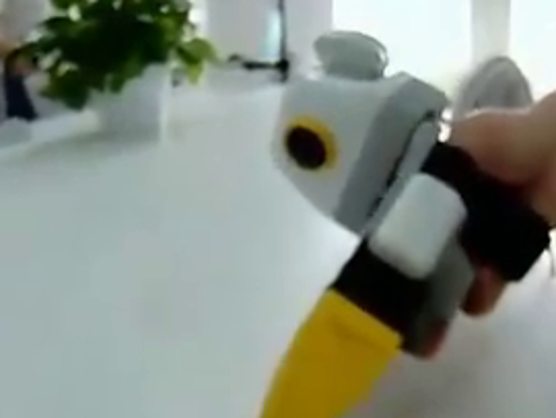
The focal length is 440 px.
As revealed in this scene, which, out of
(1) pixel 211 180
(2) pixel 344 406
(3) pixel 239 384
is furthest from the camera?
(1) pixel 211 180

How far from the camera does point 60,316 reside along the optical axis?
0.744 feet

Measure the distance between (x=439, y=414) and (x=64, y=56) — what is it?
30.11 inches

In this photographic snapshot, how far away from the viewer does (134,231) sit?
1.124 ft

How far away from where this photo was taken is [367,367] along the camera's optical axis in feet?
0.385

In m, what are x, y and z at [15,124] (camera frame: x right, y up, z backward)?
(-0.595, 0.216, -0.871)

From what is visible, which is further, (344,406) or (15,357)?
(15,357)

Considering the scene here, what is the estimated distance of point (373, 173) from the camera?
7.68 inches

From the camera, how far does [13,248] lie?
0.317m

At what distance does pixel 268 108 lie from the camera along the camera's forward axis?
3.537 feet

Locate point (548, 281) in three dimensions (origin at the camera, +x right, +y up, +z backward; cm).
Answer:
(19.6, -4.4, -27.0)

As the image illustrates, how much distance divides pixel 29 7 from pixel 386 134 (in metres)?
1.477

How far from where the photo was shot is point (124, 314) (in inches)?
9.08

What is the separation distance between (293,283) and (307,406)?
5.79 inches

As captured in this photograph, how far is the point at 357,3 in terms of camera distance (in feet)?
15.904

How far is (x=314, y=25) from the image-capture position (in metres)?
5.076

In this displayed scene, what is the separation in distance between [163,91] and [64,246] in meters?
0.521

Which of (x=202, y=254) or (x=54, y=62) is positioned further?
(x=54, y=62)

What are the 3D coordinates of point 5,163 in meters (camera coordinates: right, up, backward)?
(-0.463, 0.094, -0.647)

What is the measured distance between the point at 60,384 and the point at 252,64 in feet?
6.798

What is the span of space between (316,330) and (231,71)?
2.107 metres

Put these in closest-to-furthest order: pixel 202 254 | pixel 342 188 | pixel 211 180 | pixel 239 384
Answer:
pixel 239 384, pixel 342 188, pixel 202 254, pixel 211 180

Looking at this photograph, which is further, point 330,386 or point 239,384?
point 239,384
